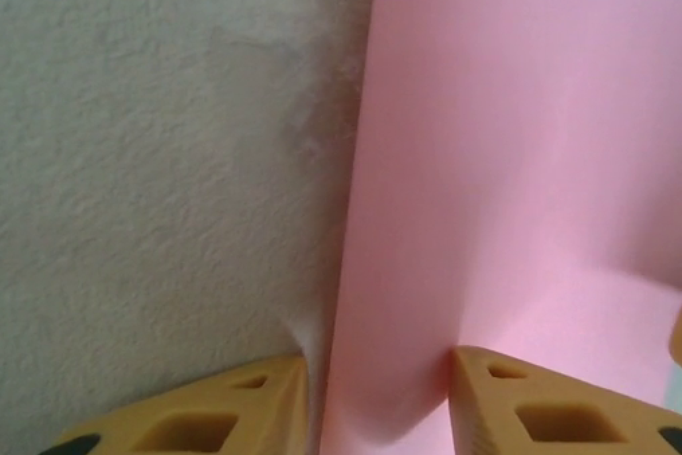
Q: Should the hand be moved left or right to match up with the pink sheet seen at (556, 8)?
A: Right
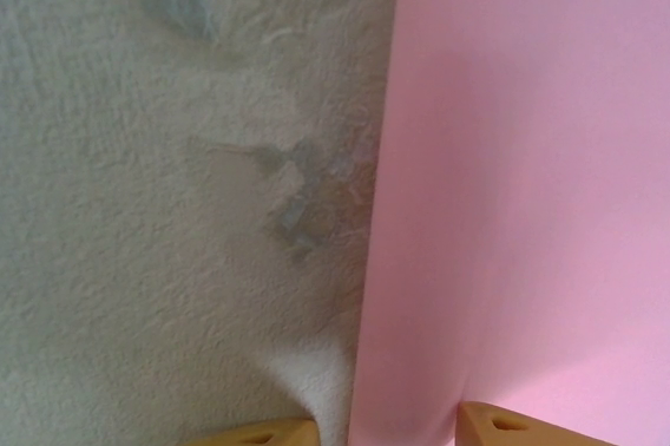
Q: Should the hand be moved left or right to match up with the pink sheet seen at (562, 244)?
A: Right
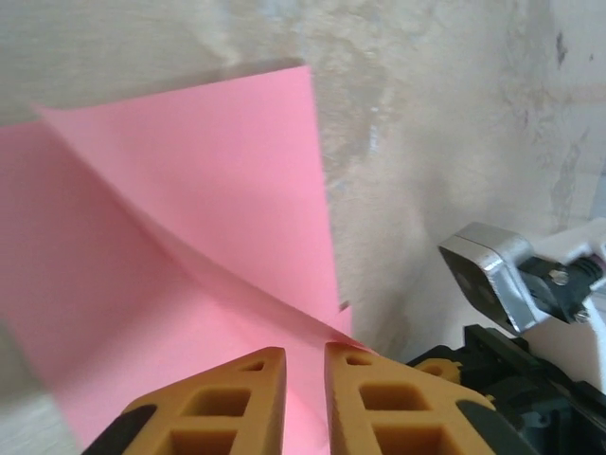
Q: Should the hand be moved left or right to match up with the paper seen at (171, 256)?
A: Left
